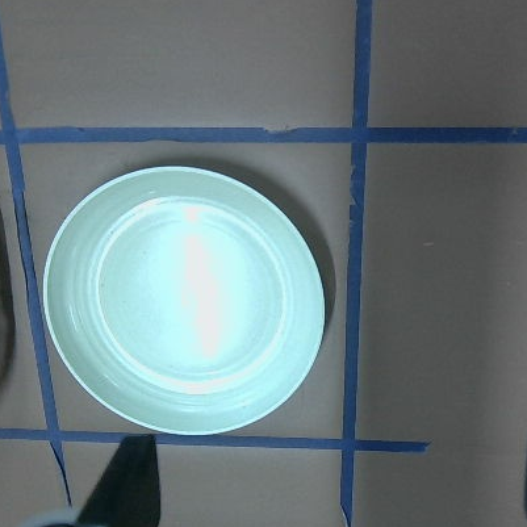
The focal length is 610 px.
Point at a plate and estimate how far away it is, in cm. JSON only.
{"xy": [185, 297], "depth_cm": 44.2}
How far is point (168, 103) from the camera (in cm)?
40.5
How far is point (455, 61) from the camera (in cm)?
38.6
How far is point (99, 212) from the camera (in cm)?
41.5
